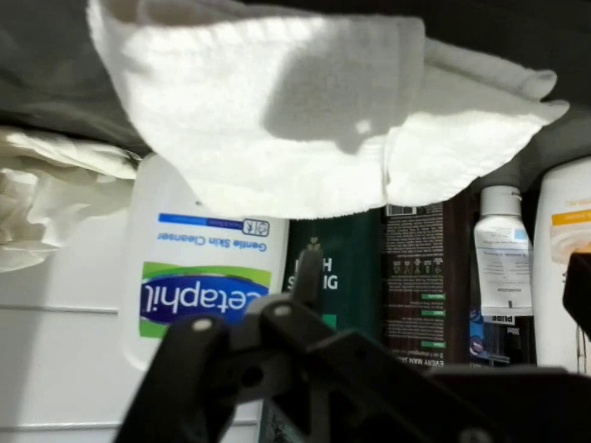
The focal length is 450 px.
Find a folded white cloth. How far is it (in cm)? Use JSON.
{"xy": [233, 147], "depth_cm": 19.0}
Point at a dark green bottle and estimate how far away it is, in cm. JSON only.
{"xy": [353, 271], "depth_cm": 29.4}
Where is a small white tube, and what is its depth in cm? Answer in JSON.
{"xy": [503, 264], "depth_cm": 32.3}
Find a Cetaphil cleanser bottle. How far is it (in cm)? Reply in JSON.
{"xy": [204, 289], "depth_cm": 28.1}
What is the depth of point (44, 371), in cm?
28.8
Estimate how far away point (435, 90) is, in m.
0.177
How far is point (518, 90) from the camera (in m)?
0.180
